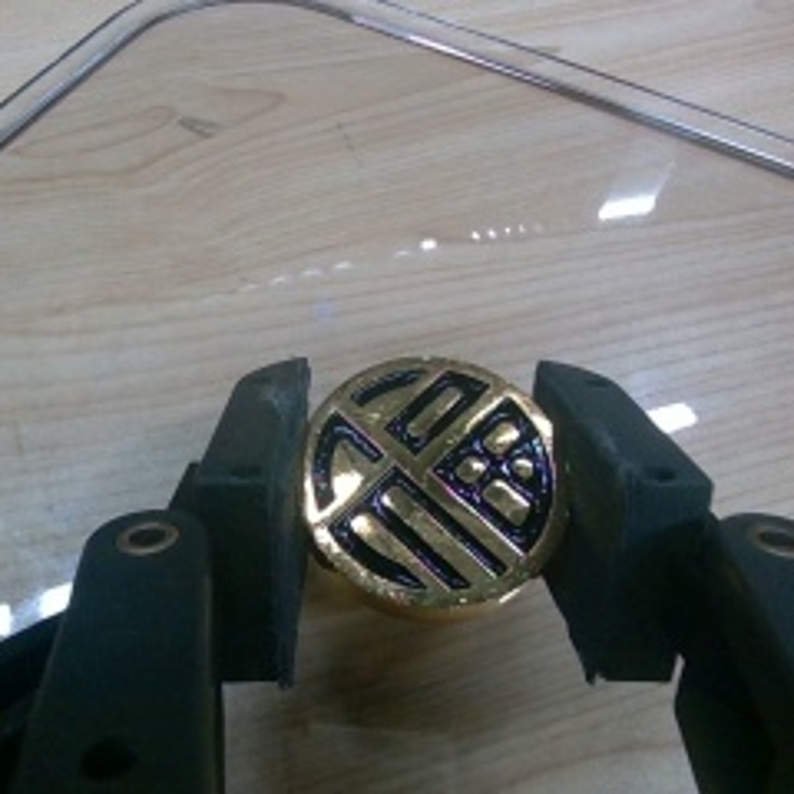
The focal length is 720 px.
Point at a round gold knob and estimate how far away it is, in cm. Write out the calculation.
Location: (435, 501)
Edge pixels: (302, 486), (560, 486)
Apparent size = 560 - 302 = 258 px
Actual size: about 3.1 cm
Depth = focal length * actual size / apparent size = 720 * 3.1 / 258 = 8.7 cm
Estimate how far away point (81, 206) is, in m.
0.152
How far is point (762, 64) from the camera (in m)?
0.182
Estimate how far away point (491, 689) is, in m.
0.105
